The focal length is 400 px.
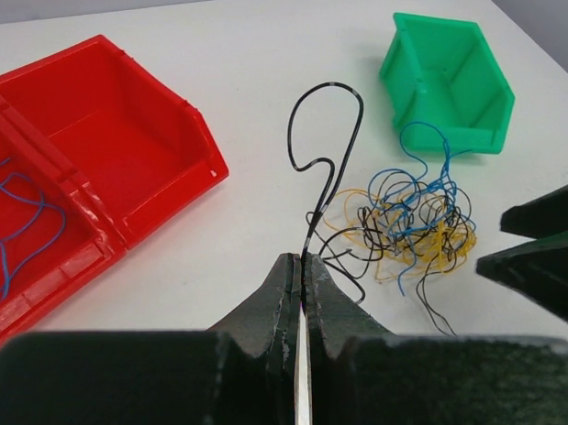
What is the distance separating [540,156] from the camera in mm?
511

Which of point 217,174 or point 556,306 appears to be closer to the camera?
point 556,306

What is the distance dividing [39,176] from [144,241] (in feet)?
0.326

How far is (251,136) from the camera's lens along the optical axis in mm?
460

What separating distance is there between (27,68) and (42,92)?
2.6 cm

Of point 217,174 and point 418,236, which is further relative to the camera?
point 418,236

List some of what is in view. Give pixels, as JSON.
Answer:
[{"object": "blue wire", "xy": [27, 226]}]

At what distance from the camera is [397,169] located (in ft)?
1.524

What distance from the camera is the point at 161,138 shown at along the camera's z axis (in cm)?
41.9

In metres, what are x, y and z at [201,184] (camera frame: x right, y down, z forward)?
(-0.077, -0.026, 0.380)

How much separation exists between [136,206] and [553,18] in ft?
2.504

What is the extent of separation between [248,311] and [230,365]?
55 mm

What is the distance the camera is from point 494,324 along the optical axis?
379 millimetres

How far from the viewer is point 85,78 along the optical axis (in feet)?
1.318

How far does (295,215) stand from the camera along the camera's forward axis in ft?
1.356

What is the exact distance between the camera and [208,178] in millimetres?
382

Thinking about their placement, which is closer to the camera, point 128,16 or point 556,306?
point 556,306

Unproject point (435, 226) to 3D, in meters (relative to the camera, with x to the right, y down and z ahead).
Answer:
(0.164, 0.015, 0.422)
